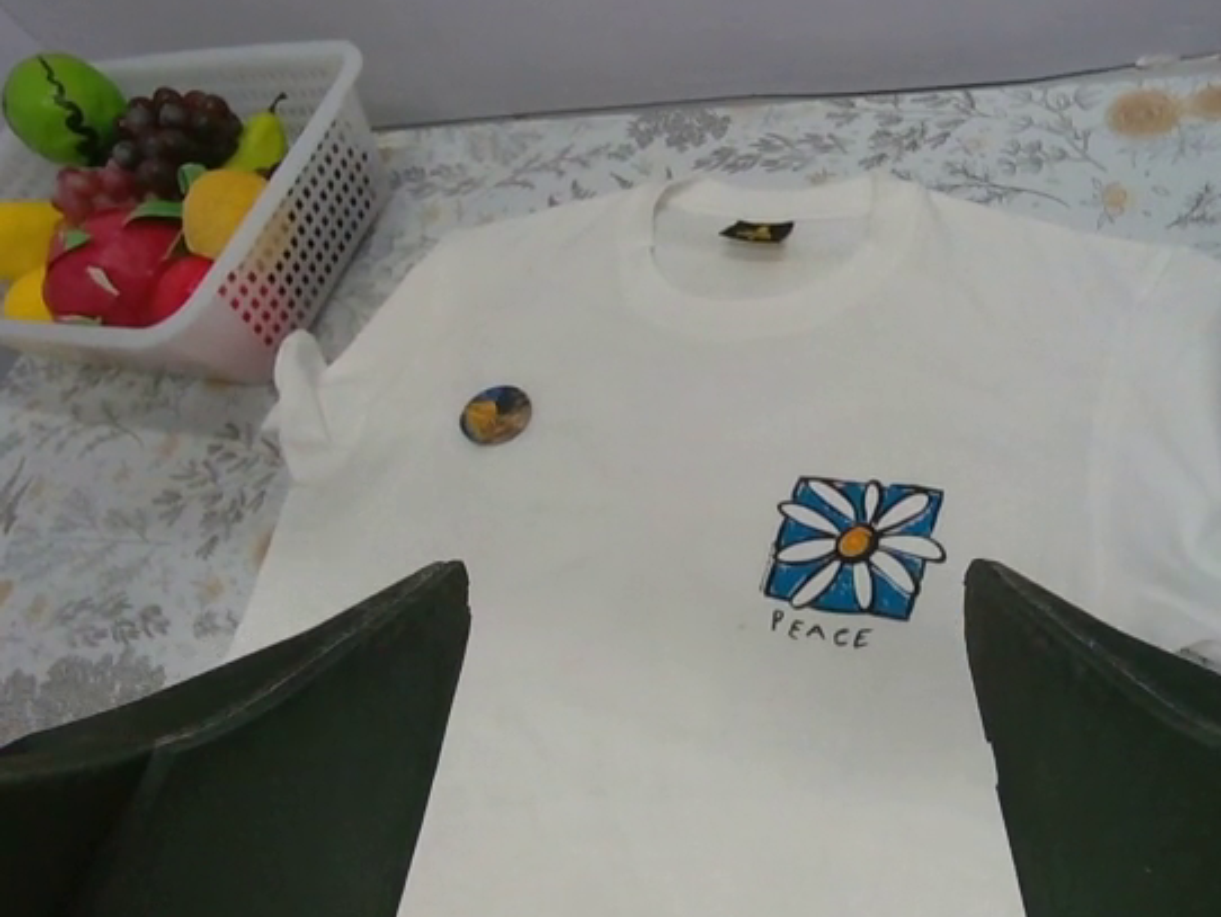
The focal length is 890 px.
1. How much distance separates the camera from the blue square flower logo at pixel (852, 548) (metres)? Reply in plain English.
The blue square flower logo at pixel (852, 548) has a depth from the camera of 0.432 m.
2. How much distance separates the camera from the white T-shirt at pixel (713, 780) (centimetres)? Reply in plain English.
The camera sees the white T-shirt at pixel (713, 780) at a depth of 39.7 cm.
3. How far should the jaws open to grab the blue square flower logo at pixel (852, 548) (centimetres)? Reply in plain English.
The span of the blue square flower logo at pixel (852, 548) from edge to edge is 8.3 cm.
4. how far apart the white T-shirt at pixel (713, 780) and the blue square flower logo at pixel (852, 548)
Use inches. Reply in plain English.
Straight-line distance, the white T-shirt at pixel (713, 780) to the blue square flower logo at pixel (852, 548): 5.0 in.
